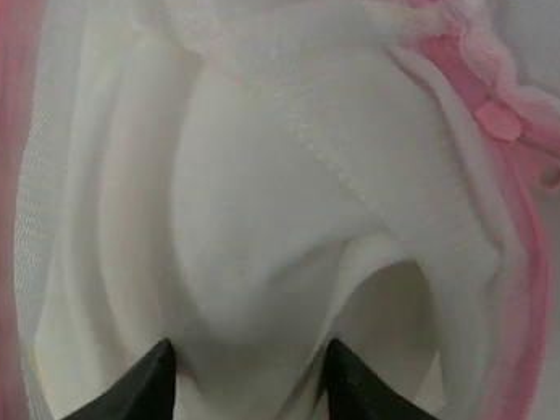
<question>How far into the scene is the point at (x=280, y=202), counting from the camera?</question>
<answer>roughly 0.133 meters</answer>
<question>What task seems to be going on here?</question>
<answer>handling laundry in a mesh bag</answer>
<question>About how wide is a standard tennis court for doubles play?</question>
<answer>about 11 metres</answer>
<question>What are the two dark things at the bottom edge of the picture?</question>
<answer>gripper fingertips</answer>
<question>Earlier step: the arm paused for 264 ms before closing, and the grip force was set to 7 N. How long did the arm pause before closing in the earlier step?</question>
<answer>The arm paused for 264 ms.</answer>
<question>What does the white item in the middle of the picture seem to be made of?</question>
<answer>It seems to be made of soft, thin fabric.</answer>
